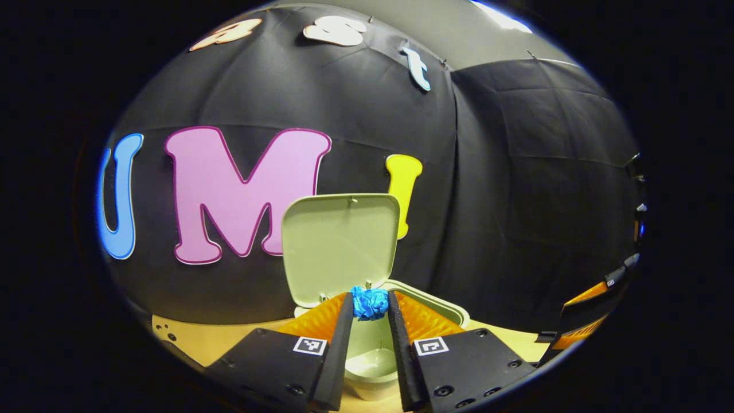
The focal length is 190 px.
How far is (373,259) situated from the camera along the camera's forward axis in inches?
11.44

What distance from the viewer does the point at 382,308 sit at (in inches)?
4.74

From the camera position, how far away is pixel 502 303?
593 millimetres

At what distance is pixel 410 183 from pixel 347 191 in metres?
0.215

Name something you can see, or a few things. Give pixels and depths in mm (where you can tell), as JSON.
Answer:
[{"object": "crumpled blue paper", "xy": [370, 302], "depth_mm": 125}, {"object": "pale green bin", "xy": [378, 358]}]

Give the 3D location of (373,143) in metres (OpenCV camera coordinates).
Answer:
(0.014, -0.198, 0.437)

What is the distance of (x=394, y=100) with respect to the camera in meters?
0.453

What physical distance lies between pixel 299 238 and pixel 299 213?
3.6 cm

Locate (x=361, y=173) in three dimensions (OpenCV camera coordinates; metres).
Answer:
(-0.015, -0.106, 0.436)

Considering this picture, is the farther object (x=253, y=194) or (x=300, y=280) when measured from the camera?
(x=253, y=194)

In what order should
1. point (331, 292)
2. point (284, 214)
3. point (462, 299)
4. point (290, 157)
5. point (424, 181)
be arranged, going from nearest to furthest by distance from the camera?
1. point (284, 214)
2. point (331, 292)
3. point (290, 157)
4. point (424, 181)
5. point (462, 299)

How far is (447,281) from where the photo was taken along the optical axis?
801 millimetres

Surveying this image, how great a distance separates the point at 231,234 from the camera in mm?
283

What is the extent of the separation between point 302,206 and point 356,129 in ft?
0.973

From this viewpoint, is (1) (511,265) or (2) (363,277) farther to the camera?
(1) (511,265)

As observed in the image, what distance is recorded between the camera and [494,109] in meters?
0.623

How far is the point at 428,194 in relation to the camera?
615mm

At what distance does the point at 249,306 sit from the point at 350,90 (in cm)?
66.5
